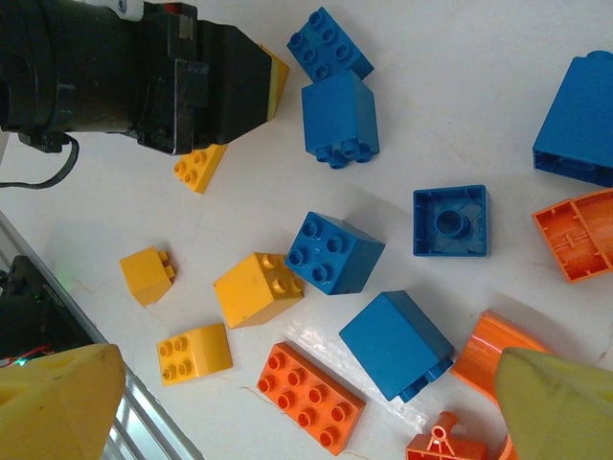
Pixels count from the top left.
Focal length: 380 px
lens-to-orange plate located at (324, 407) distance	209 millimeters
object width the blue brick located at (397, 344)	46 millimeters
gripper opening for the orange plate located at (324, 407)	33 millimeters
